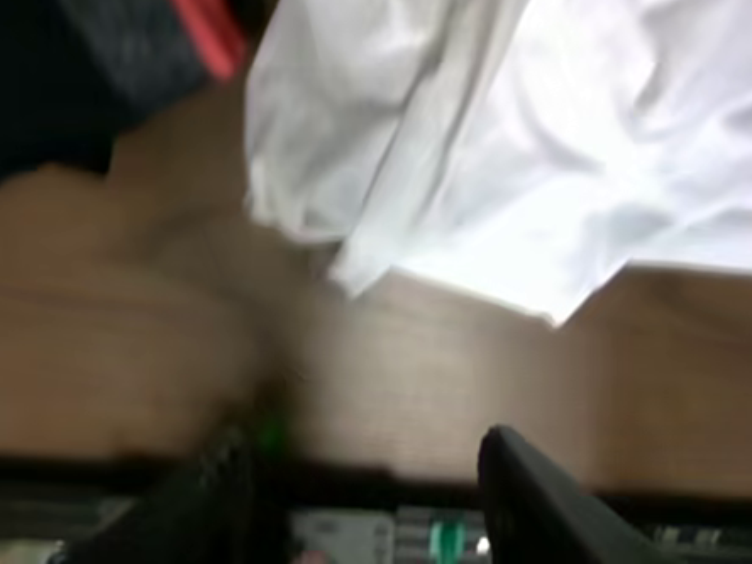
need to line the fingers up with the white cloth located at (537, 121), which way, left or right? right
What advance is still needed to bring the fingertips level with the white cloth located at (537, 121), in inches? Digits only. 8.2
